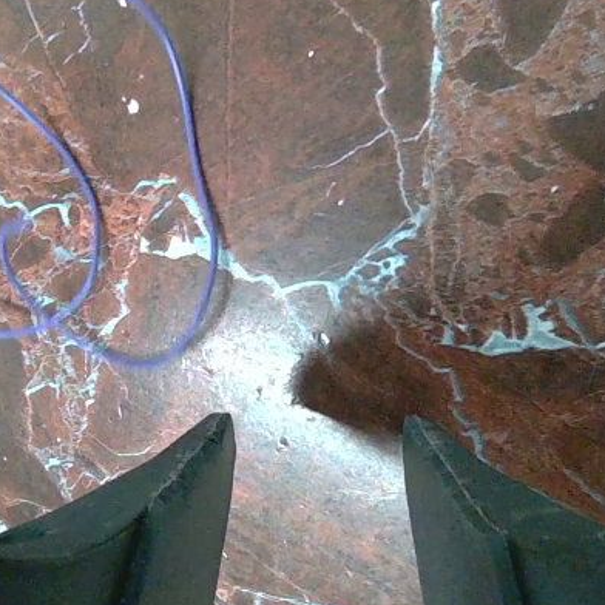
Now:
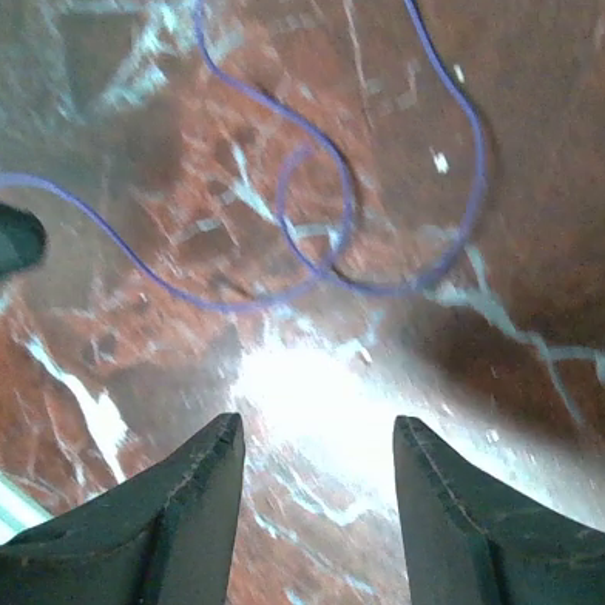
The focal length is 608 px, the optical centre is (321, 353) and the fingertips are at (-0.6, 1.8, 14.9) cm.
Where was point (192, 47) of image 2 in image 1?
out of view
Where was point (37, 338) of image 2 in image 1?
out of view
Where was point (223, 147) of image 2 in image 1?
out of view
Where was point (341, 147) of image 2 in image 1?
[41, 112]
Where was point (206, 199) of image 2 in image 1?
out of view
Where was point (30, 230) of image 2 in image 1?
out of view
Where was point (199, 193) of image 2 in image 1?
out of view
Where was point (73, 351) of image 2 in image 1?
out of view
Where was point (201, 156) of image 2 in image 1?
out of view
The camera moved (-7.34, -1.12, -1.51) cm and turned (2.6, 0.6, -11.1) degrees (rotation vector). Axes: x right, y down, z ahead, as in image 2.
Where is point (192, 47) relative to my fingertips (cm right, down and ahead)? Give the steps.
In image 1: out of view, so can't triangulate
Estimated depth ≈ 20.6 cm
Right of the camera = (x - centre x) × depth / focal length = (192 - 321) × 20.6 / 608 = -4.4 cm
Down from the camera = (y - centre y) × depth / focal length = (47 - 353) × 20.6 / 608 = -10.4 cm
From the fingertips = (right, down, depth) - fingertips = (-4.4, -10.4, 20.6) - (-0.6, 1.8, 14.9) = (-3.8, -12.2, 5.7) cm
Would closing now pinch that exact spot? no
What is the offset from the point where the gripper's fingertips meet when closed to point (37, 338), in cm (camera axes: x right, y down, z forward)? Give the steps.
In image 1: out of view, so can't triangulate
Estimated depth ≈ 26.3 cm
Right of the camera = (x - centre x) × depth / focal length = (37 - 321) × 26.3 / 608 = -12.3 cm
Down from the camera = (y - centre y) × depth / focal length = (338 - 353) × 26.3 / 608 = -0.6 cm
From the fingertips = (right, down, depth) - fingertips = (-12.3, -0.6, 26.3) - (-0.6, 1.8, 14.9) = (-11.7, -2.4, 11.4) cm
Would closing now pinch that exact spot? no
